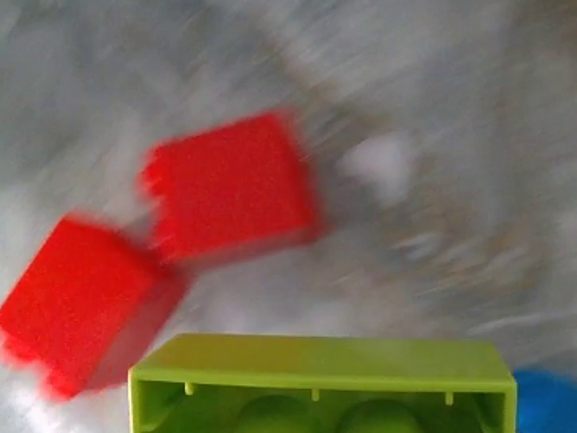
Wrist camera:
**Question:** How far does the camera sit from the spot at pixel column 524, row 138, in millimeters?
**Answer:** ~180 millimeters.

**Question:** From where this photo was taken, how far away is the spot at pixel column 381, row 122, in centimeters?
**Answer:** ~18.9 centimeters.

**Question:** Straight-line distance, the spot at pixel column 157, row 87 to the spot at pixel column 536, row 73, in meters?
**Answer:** ~0.119 meters.

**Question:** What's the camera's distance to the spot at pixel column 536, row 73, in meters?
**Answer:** ~0.183 meters.

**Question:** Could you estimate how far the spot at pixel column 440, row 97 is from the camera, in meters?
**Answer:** ~0.187 meters.

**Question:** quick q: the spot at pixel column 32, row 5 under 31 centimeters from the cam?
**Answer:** Yes.

